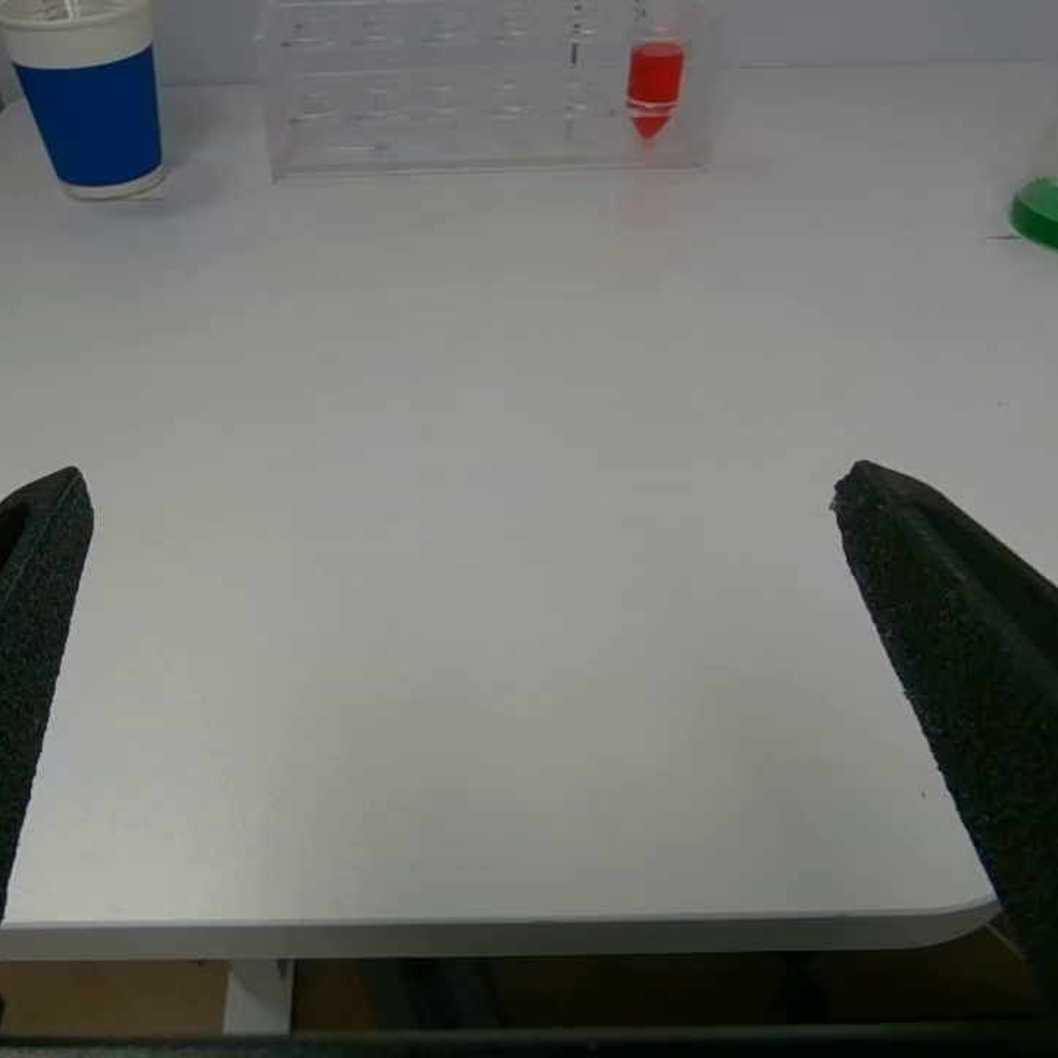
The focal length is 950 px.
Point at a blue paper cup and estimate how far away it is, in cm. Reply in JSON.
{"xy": [87, 78], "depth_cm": 46.9}
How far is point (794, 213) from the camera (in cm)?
46.8
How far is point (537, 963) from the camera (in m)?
0.239
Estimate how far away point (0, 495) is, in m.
0.327
